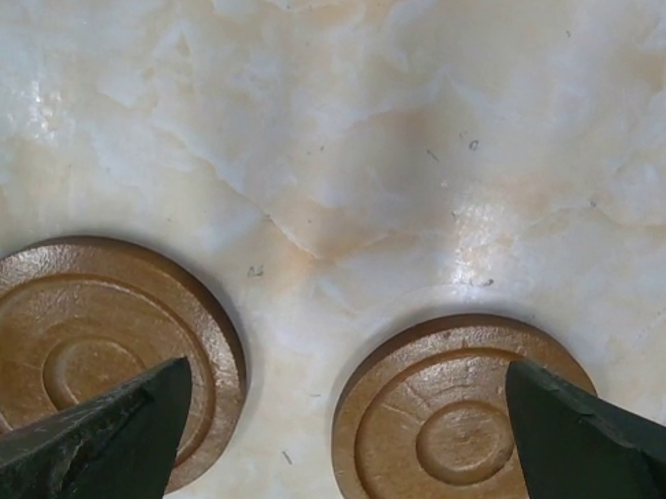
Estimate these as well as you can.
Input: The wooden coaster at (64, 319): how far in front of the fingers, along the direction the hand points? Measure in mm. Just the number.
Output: 35
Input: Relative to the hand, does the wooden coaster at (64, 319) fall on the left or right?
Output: left
